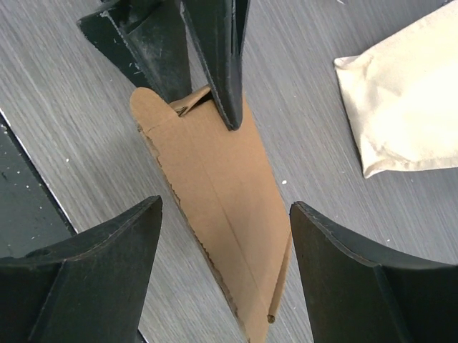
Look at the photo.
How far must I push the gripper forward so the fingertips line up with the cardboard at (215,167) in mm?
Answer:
11
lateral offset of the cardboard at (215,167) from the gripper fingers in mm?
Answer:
5 left
